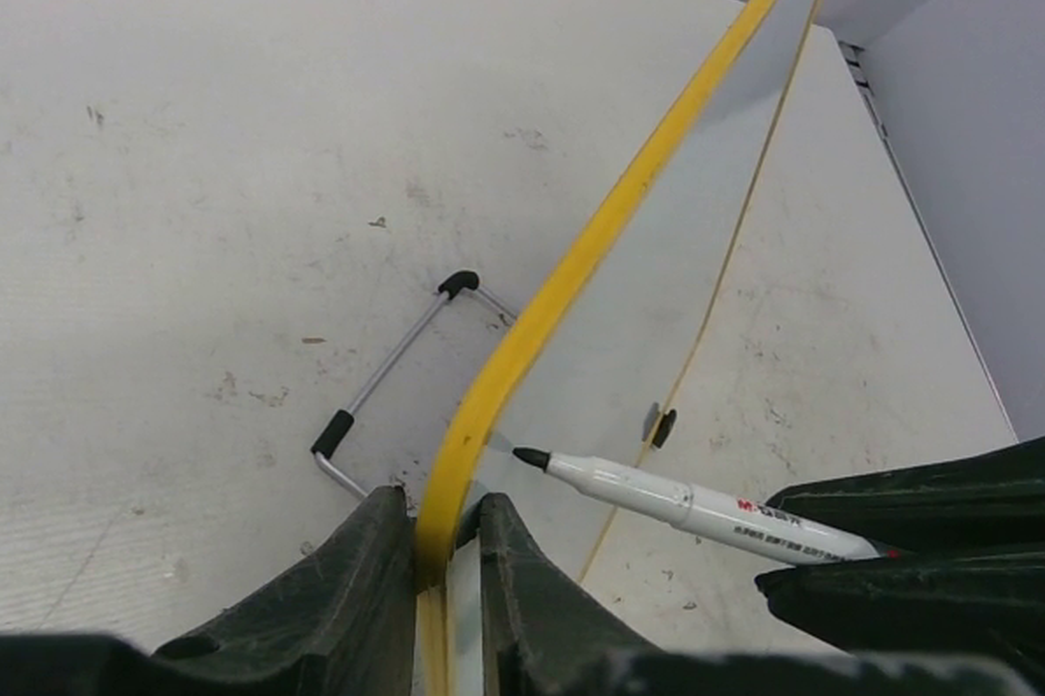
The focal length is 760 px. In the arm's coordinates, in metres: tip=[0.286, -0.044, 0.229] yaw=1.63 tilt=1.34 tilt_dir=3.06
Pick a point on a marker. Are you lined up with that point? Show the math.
Marker: at (717, 516)
Spot straight below the gripper: (443, 505)
Error right in the image: about 0.050 m
Error up in the image: about -0.001 m
Image right, in the arm's axes = (cos(yaw), sin(yaw)) = (cos(1.63), sin(1.63)) = (-0.059, 0.998)
Image up, in the arm's axes = (-sin(yaw), cos(yaw)) = (-0.998, -0.059)
Move = error right * image right + error up * image up = 0.050 * (-0.059, 0.998) + (-0.001) * (-0.998, -0.059) = (-0.002, 0.050) m
New position = tip + move = (0.286, -0.044) + (-0.002, 0.050) = (0.284, 0.006) m
Length of the move = sqrt((-0.002)^2 + 0.050^2) = 0.050 m
Lined up (within 0.02 m)? 0.050 >= 0.02, so no
